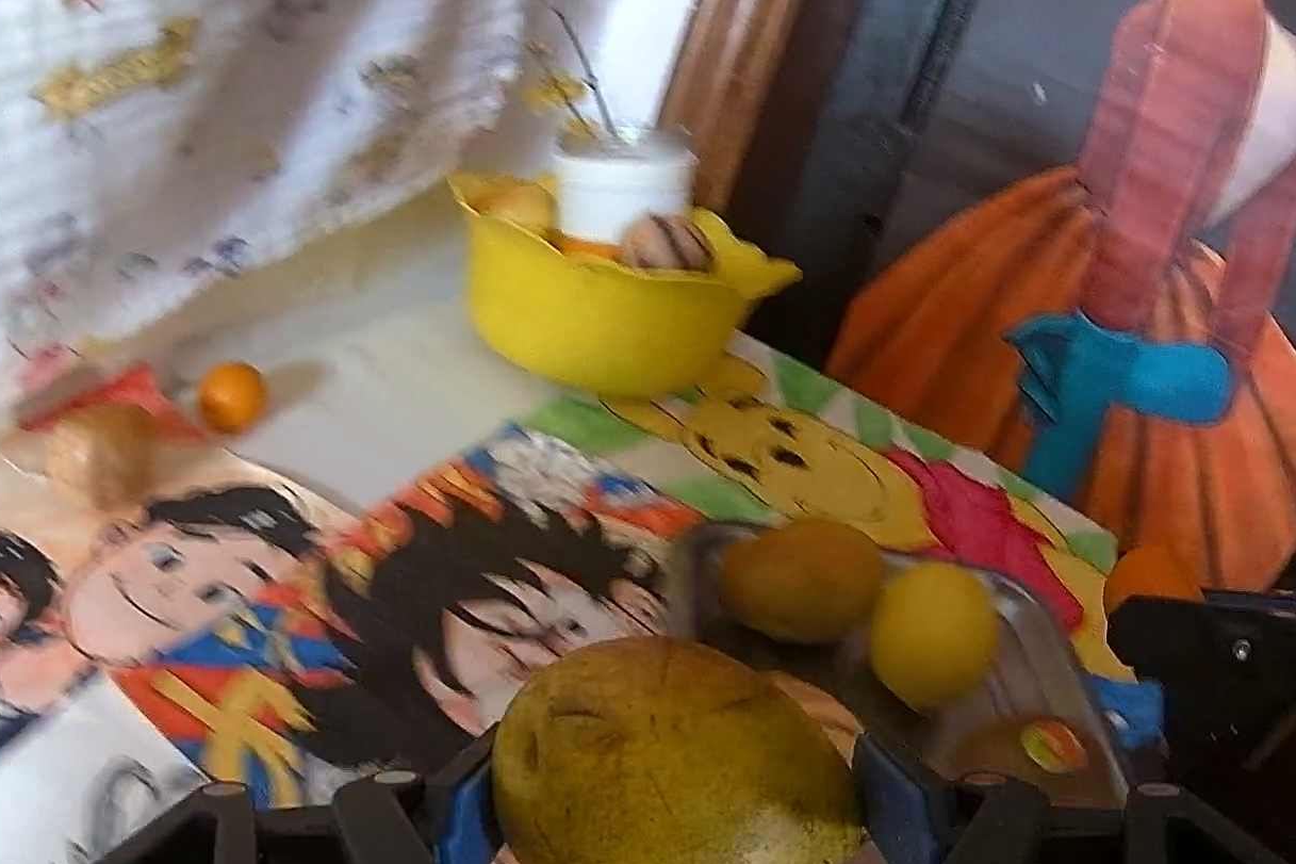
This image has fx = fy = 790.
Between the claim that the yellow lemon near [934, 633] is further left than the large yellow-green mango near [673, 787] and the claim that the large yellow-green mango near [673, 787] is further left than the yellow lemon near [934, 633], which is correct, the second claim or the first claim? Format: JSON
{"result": "the second claim"}

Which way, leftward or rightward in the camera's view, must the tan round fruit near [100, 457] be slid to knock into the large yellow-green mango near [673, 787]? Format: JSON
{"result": "rightward"}

